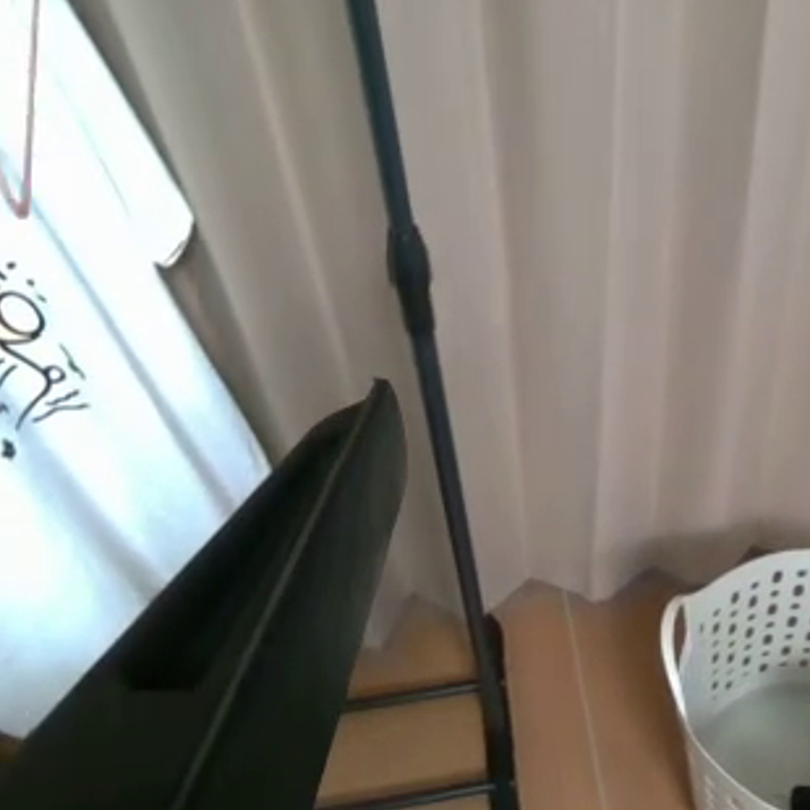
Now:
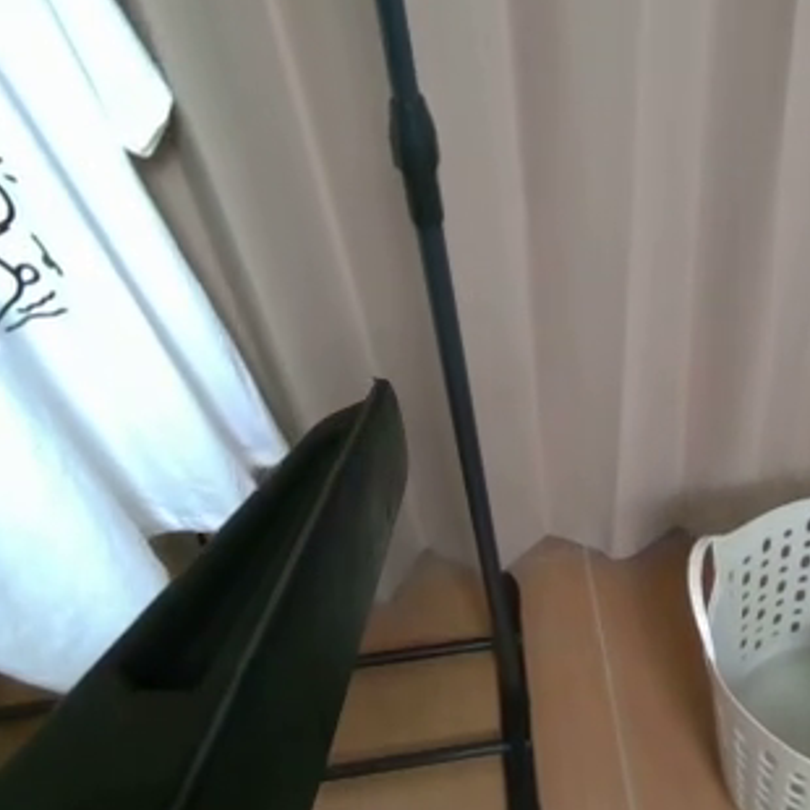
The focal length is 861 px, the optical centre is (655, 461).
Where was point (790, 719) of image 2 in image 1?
[757, 759]
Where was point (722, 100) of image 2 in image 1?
[690, 197]
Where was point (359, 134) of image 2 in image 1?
[354, 231]
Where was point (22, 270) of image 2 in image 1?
[50, 370]
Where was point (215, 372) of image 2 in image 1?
[226, 459]
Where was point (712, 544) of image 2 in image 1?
[683, 604]
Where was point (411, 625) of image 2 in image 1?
[400, 669]
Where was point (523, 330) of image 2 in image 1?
[506, 396]
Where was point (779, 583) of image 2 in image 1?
[748, 630]
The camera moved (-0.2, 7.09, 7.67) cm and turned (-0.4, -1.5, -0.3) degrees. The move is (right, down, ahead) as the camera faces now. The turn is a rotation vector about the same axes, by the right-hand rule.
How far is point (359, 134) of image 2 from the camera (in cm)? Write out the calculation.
Same point in image 1: (354, 231)
Lens distortion: small
With the camera's turn undone = (354, 231) rotated by (0.4, 1.5, 0.3) degrees = (380, 225)
Parallax in y = 225 - 134 = 91 px
Pixels from centre = 225 - 461 = -236 px
Depth = (focal length × move down - pixels from centre × move ahead) / parallax = (861 × 7.09 - (-236) × 7.67) / 91 = (6104.49 - (-1810.12)) / 91 = 7914.61 / 91 = 87.0 cm
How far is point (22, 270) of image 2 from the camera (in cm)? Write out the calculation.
Same point in image 1: (50, 370)
Lens distortion: too large to triangulate
Estimated depth ≈ 70.3 cm
